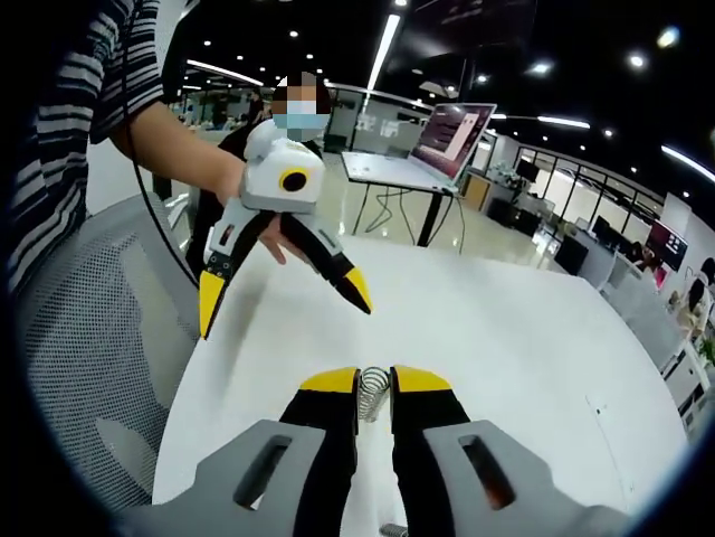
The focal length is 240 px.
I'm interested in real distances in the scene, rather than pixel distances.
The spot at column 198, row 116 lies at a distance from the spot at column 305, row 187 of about 665.8 centimeters.
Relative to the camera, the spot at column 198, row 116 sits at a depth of 390.8 centimeters.
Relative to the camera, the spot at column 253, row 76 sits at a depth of 381.1 centimeters.
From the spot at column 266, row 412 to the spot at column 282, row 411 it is 1.6 centimeters.
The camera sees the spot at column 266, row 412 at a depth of 17.9 centimeters.
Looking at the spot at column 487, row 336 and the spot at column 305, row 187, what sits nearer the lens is the spot at column 305, row 187.
